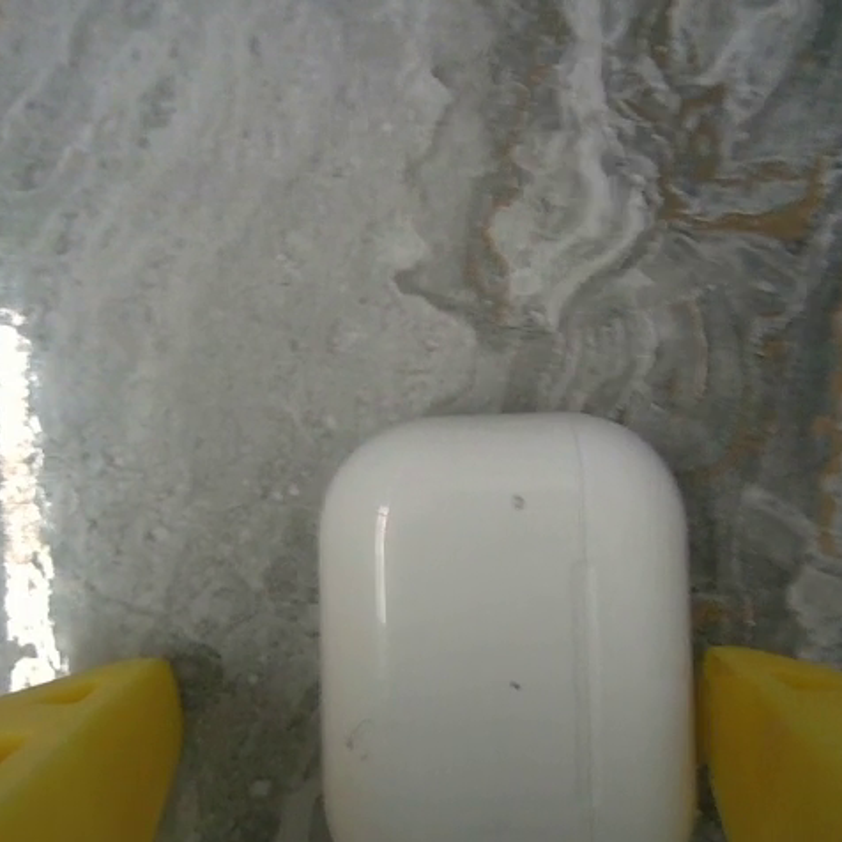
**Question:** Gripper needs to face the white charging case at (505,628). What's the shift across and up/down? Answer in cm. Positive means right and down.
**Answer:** 0.7, -2.0

